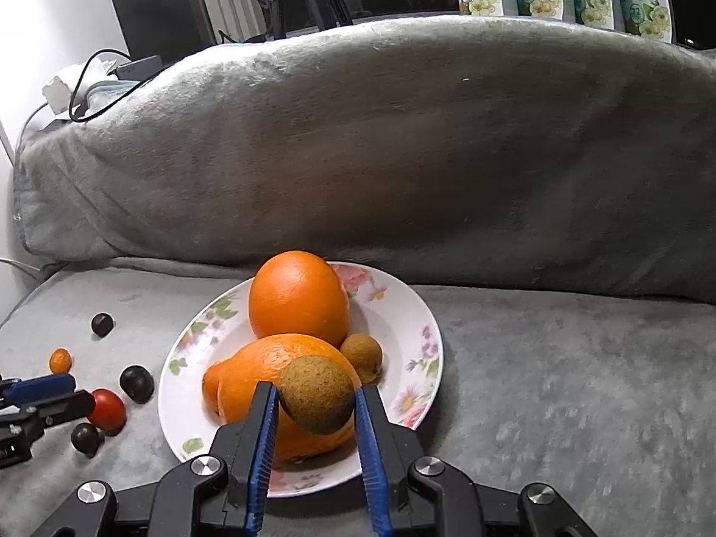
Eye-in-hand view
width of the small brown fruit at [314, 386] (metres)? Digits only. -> 0.027
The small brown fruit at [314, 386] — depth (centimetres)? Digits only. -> 11.5
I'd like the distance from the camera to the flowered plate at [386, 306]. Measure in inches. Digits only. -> 9.8
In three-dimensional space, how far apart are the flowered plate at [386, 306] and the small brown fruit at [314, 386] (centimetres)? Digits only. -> 14.5
